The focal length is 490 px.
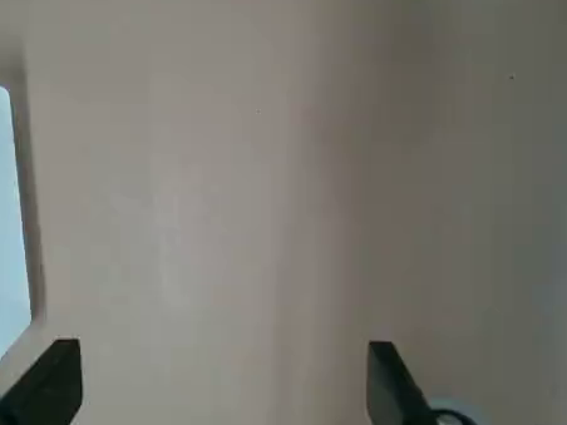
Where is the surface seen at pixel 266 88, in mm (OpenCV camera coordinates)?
(-21, -148, 575)

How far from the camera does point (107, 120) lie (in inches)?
22.64

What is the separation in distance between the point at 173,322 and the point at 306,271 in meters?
0.183

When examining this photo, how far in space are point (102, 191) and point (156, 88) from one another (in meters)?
0.144

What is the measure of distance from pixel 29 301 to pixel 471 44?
24.83 inches

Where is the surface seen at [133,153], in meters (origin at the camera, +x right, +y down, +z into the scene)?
(-0.184, -0.072, 0.583)

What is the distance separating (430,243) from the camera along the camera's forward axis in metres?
0.616

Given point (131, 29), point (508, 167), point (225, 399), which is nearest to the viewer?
point (131, 29)

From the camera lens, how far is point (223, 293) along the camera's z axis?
2.030 ft

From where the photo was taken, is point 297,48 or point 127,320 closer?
point 297,48

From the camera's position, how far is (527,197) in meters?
0.608

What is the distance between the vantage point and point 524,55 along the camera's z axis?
22.77 inches

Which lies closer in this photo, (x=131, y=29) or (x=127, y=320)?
(x=131, y=29)

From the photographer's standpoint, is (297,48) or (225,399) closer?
(297,48)

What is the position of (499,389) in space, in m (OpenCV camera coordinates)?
(0.278, 0.228, 0.652)

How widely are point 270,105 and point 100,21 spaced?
225mm

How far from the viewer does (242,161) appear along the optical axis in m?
0.590

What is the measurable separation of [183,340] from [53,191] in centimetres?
25.1

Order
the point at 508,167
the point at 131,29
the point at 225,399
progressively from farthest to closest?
the point at 225,399
the point at 508,167
the point at 131,29

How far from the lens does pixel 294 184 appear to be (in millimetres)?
597

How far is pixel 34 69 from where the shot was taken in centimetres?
56.1

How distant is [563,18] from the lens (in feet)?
1.877

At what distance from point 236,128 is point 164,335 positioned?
0.281 meters
